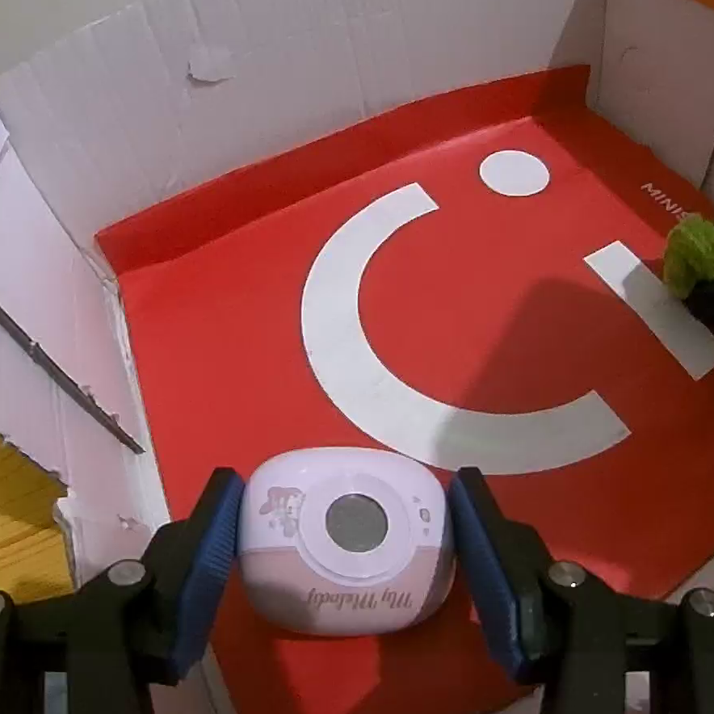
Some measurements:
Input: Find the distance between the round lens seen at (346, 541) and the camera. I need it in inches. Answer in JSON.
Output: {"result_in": 3.9}
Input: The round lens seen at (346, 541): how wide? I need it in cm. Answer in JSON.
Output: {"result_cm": 1.4}
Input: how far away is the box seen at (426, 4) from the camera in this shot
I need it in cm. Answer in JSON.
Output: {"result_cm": 16.4}
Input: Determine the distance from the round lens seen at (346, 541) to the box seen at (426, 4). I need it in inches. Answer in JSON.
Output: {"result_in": 7.7}
